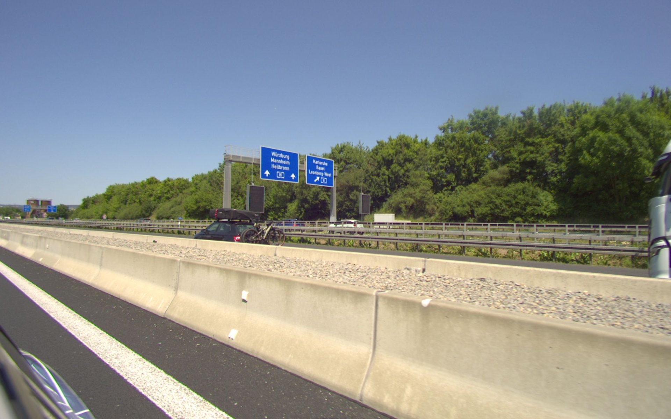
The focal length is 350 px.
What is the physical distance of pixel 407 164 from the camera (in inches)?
1844

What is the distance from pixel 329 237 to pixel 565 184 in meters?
31.0

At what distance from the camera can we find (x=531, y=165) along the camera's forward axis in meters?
36.9

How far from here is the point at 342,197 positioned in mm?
49123

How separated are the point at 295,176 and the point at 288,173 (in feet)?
3.40

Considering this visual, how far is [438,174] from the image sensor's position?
43.6 metres

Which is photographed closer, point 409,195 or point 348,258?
point 348,258

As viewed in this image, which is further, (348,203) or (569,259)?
(348,203)

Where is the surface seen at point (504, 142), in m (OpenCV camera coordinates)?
(19.59, -7.24, 39.24)

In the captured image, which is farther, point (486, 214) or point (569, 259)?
point (486, 214)

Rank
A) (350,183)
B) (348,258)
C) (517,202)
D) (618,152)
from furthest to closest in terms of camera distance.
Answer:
1. (350,183)
2. (517,202)
3. (618,152)
4. (348,258)

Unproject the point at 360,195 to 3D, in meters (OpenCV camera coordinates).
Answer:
(3.82, -1.60, 43.80)

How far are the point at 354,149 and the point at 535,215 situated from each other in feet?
91.3

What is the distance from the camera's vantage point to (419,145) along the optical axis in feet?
157

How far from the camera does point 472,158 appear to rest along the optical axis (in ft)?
129

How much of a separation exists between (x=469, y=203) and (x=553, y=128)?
1231 cm

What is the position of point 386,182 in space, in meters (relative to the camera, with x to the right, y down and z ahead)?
(7.72, -3.52, 48.21)

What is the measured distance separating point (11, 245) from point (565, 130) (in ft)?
148

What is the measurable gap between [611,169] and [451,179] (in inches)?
613

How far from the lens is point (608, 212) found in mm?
31088

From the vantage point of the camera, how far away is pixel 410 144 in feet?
158

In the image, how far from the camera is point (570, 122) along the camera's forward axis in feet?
116

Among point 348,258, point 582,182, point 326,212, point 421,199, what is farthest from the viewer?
point 326,212
